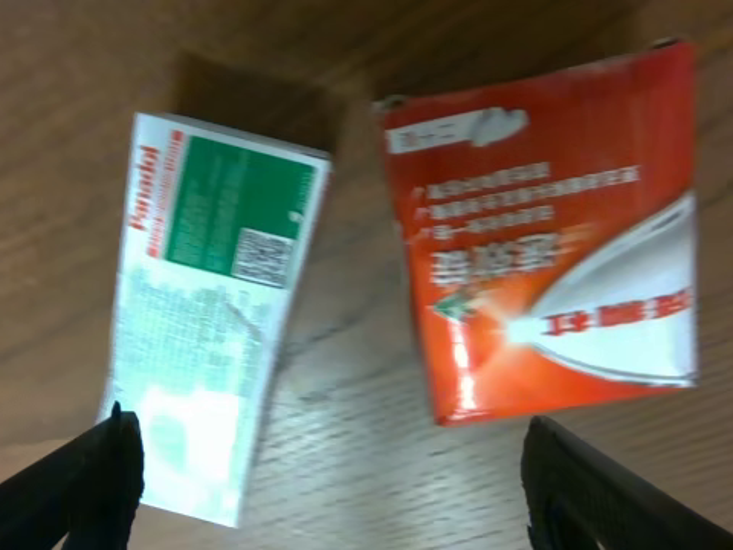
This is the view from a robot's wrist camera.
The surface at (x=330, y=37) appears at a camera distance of 5.5 in.
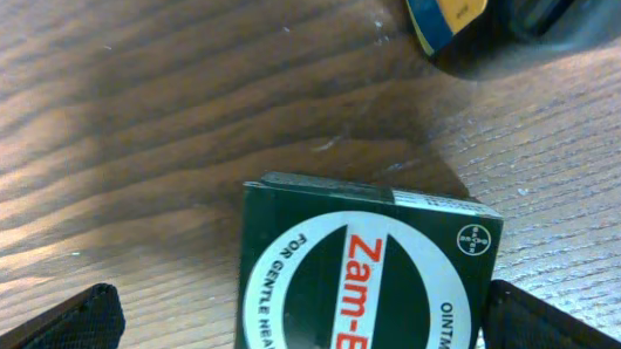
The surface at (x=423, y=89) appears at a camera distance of 4.4 in.
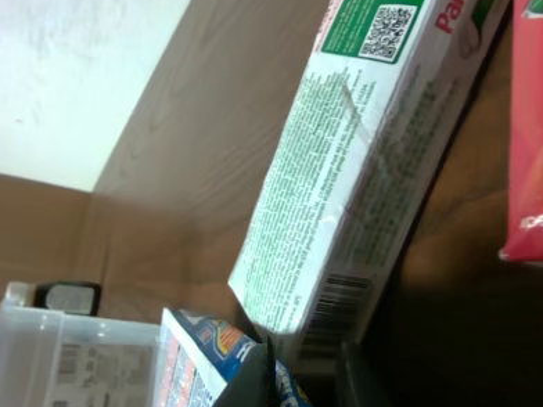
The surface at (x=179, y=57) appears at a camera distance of 18.9 in.
